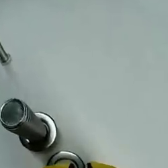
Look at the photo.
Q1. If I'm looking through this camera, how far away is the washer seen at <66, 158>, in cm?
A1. 11.7 cm

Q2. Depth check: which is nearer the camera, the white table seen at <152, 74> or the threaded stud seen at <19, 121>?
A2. The threaded stud

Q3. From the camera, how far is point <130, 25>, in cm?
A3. 22.1 cm

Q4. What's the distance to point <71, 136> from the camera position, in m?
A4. 0.128 m

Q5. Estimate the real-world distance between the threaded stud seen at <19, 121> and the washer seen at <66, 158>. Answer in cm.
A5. 7.1 cm

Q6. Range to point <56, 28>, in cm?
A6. 20.7 cm

